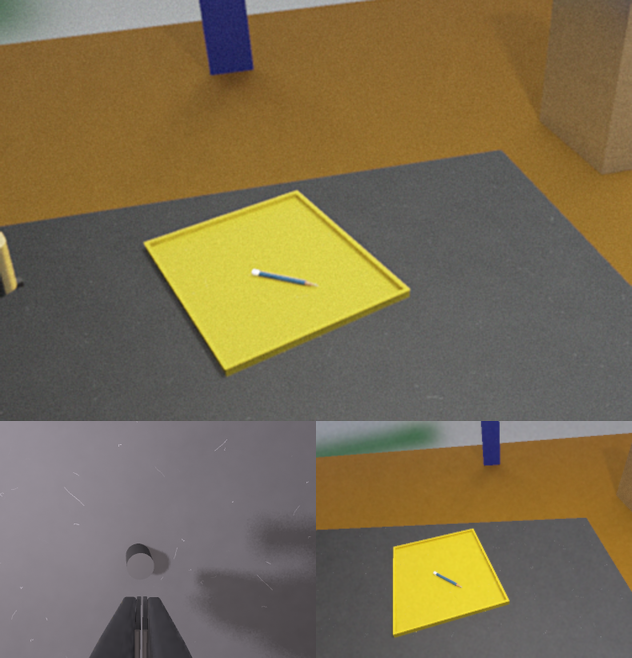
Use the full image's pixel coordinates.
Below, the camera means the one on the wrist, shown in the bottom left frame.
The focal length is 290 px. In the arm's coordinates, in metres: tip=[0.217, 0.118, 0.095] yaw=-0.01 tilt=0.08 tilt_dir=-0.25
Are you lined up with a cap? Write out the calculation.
Cap: pixel (139, 561)
Where the gripper would land: (133, 558)
Error right in the picture ≈ 0.004 m
Error up in the picture ≈ -0.003 m
Picture right, in the arm's axes = (cos(yaw), sin(yaw)) = (cos(-0.01), sin(-0.01)) = (1.000, -0.010)
Picture up, in the arm's axes = (-sin(yaw), cos(yaw)) = (0.010, 1.000)
Move = error right · picture right + error up · picture up = 0.004 · (1.000, -0.010) + (-0.003) · (0.010, 1.000) = (0.004, -0.003) m
Goal = tip + move = (0.217, 0.118) + (0.004, -0.003) = (0.221, 0.115) m
Distance to move = √(0.004² + (-0.003)²) = 0.005 m
Lined up (within 0.02 m)? 0.005 < 0.02, so yes
